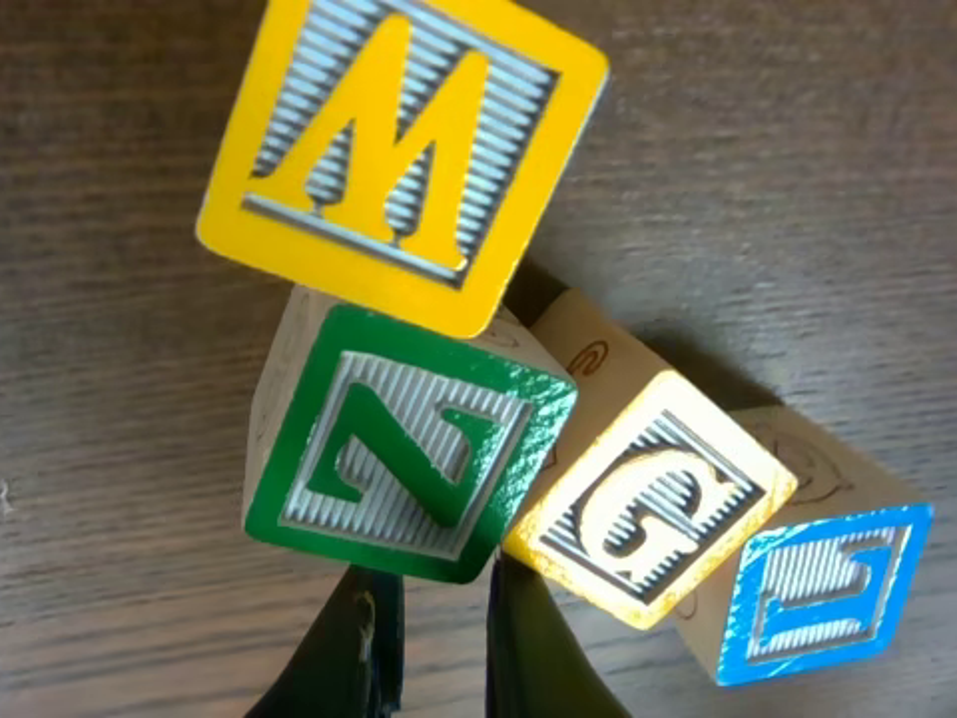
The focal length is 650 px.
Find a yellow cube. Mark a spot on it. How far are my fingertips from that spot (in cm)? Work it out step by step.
Where the fingertips would meet: pixel (414, 589), depth ≈ 9.5 cm
Yellow cube: pixel (413, 106), depth ≈ 5.9 cm
Ahead = object depth − fingertip depth = 5.9 − 9.5 = -3.6 cm
Right of the fingertips ≈ 0.0 cm
Down from the fingertips ≈ -5.7 cm
Straight-line distance = √(ahead² + right² + down²) = √((-3.6)² + 0.0² + (-5.7)²) = 6.7 cm
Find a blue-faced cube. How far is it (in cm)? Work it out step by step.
Pixel: (794, 611)
Edge pixels: (770, 676), (840, 441)
Apparent size = √((840 − 770)² + (676 − 441)²) = 245 px
Physical size ≈ 3.9 cm
Depth = focal length × physical size ÷ apparent size = 650 × 3.9 ÷ 245 = 10.3 cm
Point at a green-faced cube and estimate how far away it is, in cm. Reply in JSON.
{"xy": [405, 425], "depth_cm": 7.1}
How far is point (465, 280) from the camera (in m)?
0.07
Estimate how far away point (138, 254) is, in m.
0.09
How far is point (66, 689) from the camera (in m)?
0.12
